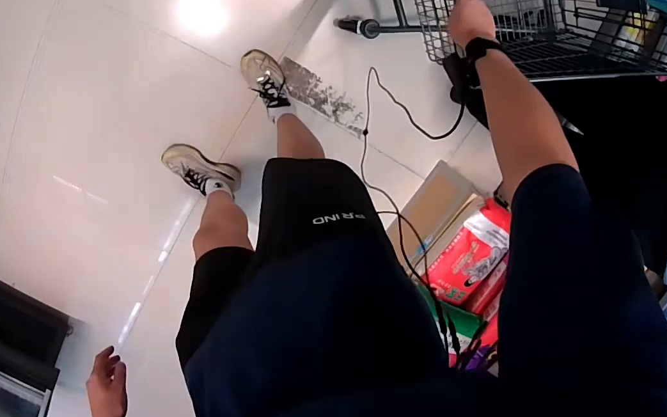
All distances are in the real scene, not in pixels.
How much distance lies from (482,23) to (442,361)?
471 millimetres

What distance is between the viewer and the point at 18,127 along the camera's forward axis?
1096mm

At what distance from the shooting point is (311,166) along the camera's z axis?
2.246ft

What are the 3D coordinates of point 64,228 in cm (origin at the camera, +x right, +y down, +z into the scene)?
(-111.0, 9.5, 135.8)

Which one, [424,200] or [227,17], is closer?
[227,17]

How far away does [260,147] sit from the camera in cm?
130.8

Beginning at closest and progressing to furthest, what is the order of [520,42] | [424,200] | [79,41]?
1. [520,42]
2. [79,41]
3. [424,200]

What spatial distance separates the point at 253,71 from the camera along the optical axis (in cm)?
114.0

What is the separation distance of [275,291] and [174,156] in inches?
37.04

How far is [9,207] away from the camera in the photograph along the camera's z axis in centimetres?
124.7

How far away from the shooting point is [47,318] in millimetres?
1431

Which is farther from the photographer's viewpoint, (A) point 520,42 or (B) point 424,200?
(B) point 424,200

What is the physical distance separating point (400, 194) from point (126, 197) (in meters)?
1.078

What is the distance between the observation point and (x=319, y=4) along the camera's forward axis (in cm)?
111.9

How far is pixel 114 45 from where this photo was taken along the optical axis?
42.38 inches

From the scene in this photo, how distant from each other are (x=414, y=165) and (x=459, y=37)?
39.05 inches

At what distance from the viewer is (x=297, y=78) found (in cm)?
123.6

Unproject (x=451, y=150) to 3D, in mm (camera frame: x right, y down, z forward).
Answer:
(459, -218, 1467)

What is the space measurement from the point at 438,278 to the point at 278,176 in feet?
2.782

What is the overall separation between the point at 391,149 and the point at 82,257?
4.493 ft

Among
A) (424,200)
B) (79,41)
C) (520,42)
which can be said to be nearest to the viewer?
(520,42)

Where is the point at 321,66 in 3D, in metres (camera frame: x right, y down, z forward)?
(-0.032, -0.467, 1.239)
